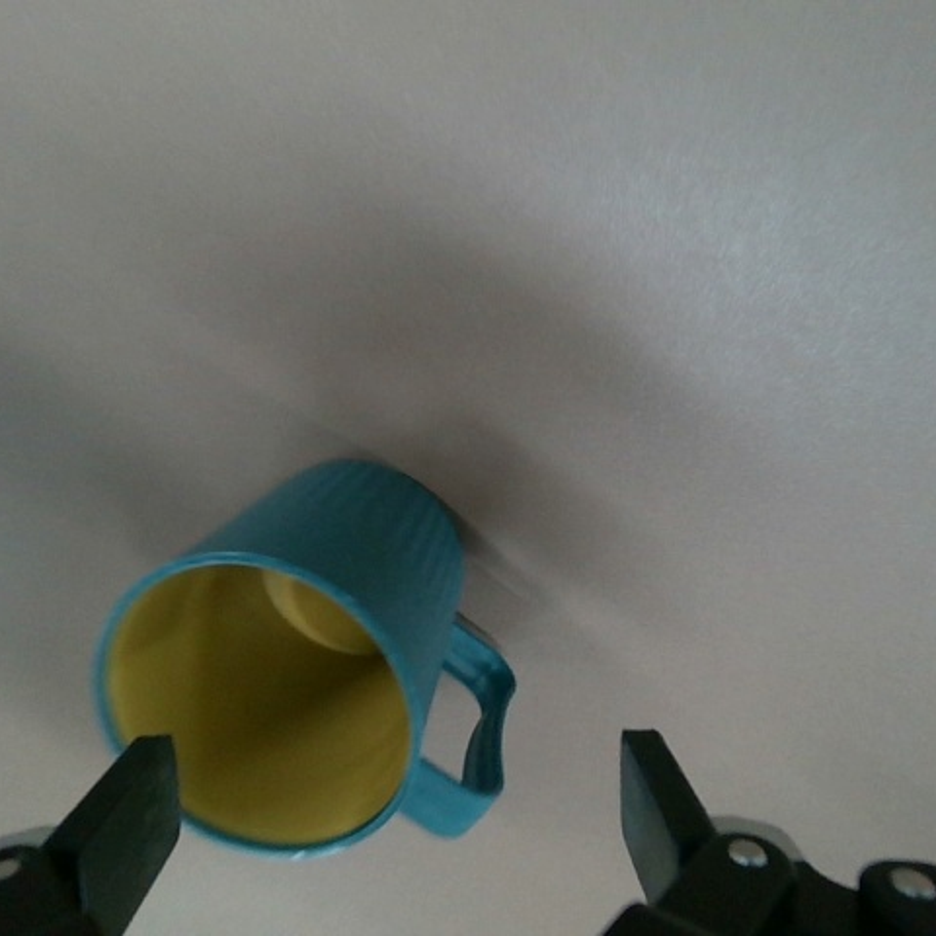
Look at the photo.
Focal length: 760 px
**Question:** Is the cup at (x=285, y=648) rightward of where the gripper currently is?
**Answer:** No.

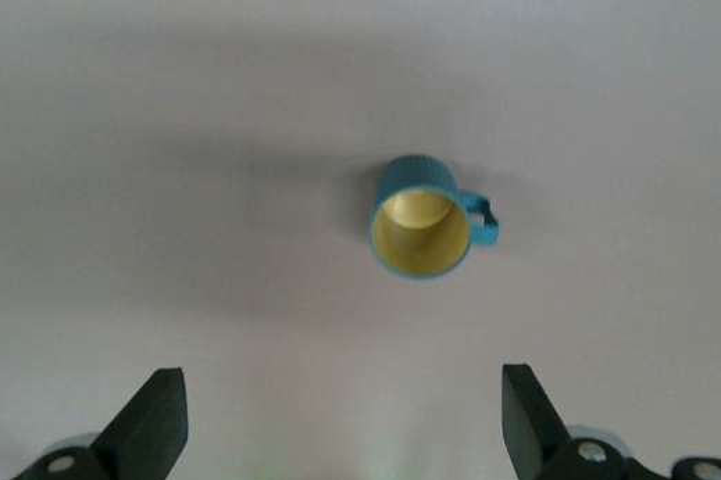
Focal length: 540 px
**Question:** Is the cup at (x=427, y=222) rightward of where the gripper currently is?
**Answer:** Yes.

